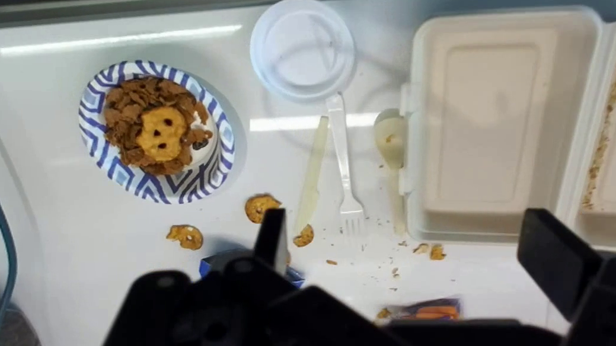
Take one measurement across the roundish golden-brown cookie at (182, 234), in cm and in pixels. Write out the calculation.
Actual span ~ 4.2 cm
Endpoints: (170, 228), (202, 244)
Apparent span = sqrt((202 - 170)**2 + (244 - 228)**2) = 36 px
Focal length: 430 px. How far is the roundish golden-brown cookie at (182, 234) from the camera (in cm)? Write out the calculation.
Depth = focal length * actual span / apparent span = 430 * 4.2 / 36 = 50.2 cm
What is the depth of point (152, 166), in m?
0.46
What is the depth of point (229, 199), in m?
0.49
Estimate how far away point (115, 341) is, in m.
0.09
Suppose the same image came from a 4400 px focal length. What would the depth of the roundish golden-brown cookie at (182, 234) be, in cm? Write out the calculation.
Depth = focal length * actual span / apparent span = 4400 * 4.2 / 36 = 513.3 cm
